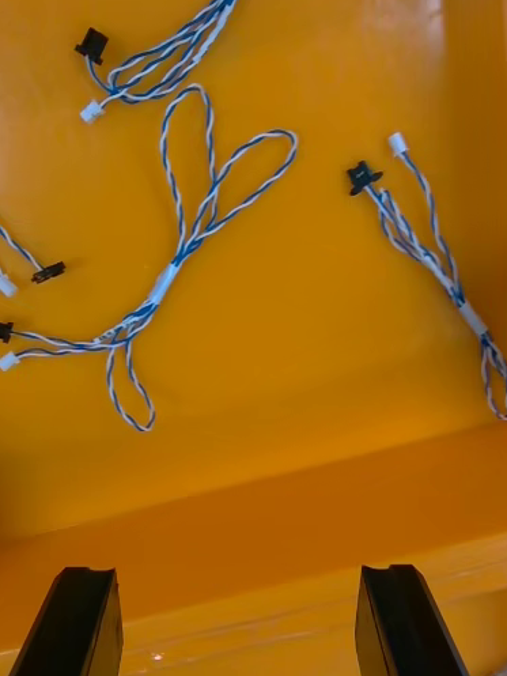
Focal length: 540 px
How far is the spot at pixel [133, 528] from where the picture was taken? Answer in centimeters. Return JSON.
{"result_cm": 27.2}
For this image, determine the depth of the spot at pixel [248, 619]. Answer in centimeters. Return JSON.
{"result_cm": 22.8}
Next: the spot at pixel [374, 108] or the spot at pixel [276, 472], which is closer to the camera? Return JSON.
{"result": "spot at pixel [374, 108]"}
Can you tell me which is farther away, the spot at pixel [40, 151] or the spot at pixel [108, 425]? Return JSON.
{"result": "spot at pixel [108, 425]"}
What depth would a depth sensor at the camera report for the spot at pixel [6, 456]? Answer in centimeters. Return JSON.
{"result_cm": 26.4}
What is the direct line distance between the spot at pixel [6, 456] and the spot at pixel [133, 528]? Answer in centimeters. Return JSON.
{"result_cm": 7.3}
